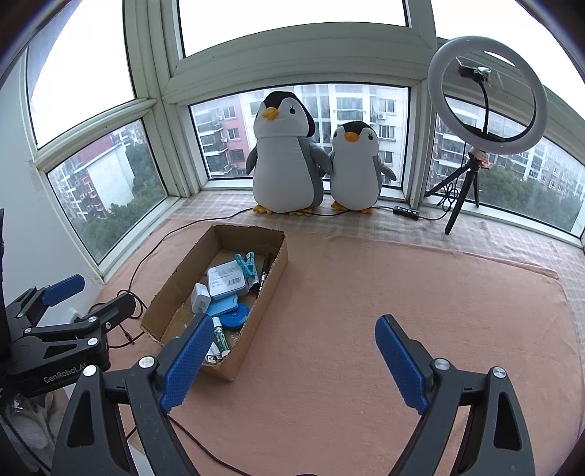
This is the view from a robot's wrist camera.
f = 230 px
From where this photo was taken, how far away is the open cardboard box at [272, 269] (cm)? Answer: Approximately 35 centimetres.
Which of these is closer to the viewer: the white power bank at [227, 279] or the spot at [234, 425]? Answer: Pretty sure it's the spot at [234, 425].
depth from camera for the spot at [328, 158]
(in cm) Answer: I'd estimate 48 centimetres.
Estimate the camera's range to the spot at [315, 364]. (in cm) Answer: Estimated at 29 centimetres.
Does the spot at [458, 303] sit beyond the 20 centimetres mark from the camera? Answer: yes
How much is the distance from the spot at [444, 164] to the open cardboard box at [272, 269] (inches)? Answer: roughly 20 inches
